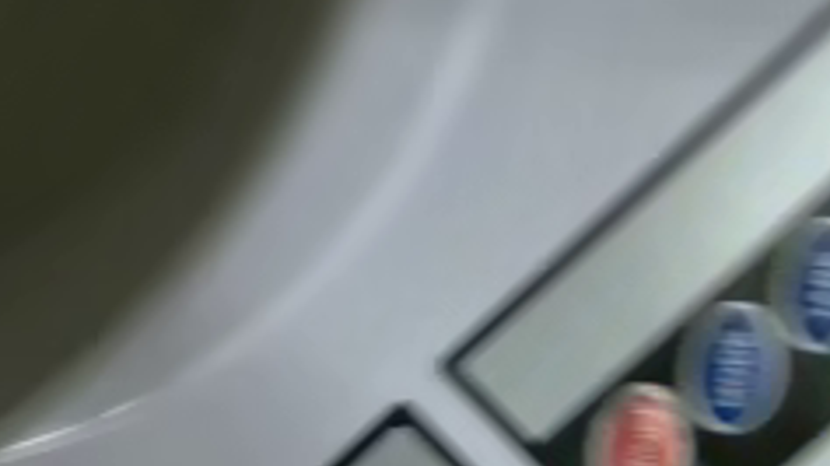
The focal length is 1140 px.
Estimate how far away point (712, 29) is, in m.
0.125
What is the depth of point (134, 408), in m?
0.132
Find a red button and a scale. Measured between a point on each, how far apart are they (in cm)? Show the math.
Red button: pixel (639, 450), depth ≈ 13.6 cm
Scale: pixel (530, 443), depth ≈ 13.5 cm
Difference in the image plane ≈ 1.3 cm
Depth difference = 13.6 - 13.5 = 0.1 cm
Total distance = sqrt(difference in the image plane^2 + depth difference^2) = sqrt(1.3^2 + 0.1^2) = 1.3 cm
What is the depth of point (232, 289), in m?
0.121
